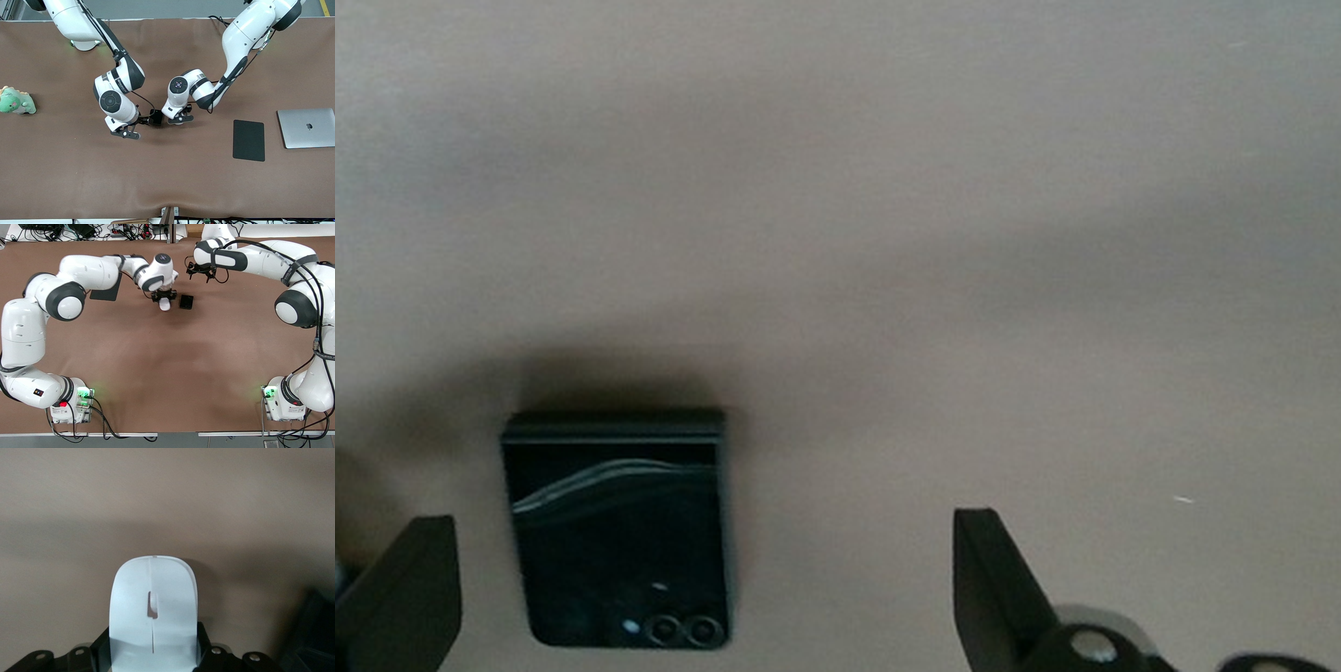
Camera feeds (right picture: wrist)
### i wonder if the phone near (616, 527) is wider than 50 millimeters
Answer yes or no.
Yes

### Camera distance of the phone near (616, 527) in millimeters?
Approx. 261 millimeters

